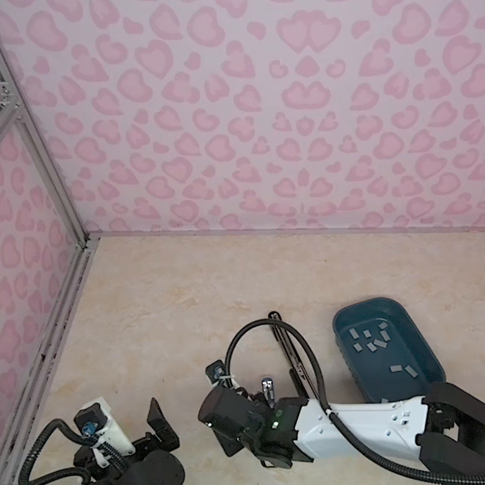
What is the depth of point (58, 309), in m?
1.14
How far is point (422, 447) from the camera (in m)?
0.48
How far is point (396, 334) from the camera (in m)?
1.02
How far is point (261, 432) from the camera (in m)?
0.66
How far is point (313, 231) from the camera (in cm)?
124.4
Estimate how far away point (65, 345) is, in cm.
103.3
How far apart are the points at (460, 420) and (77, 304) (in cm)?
89.4
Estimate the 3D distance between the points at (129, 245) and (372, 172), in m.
0.65
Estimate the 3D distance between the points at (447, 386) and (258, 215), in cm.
80.7
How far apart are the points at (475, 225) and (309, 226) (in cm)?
45.0
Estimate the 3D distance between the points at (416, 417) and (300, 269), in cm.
68.0
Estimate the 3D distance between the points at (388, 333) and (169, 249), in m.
0.59
